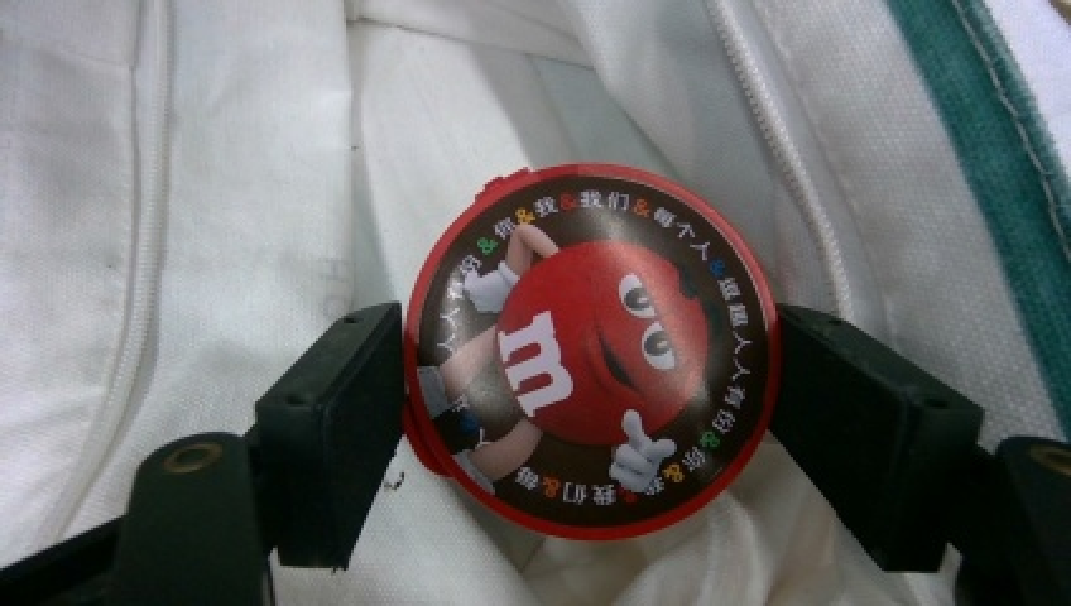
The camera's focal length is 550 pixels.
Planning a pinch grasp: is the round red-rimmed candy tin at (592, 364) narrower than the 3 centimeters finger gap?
no
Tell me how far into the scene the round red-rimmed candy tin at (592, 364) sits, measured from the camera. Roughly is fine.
9 centimeters
